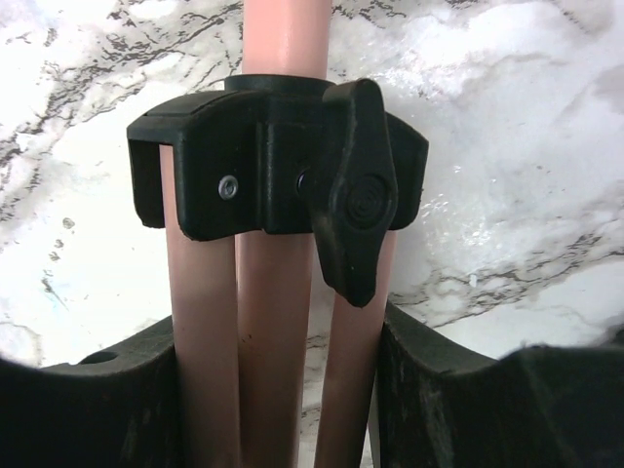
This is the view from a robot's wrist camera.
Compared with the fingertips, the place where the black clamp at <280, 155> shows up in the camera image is higher.
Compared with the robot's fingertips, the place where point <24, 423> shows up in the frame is lower.
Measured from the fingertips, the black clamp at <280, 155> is 80 millimeters away.
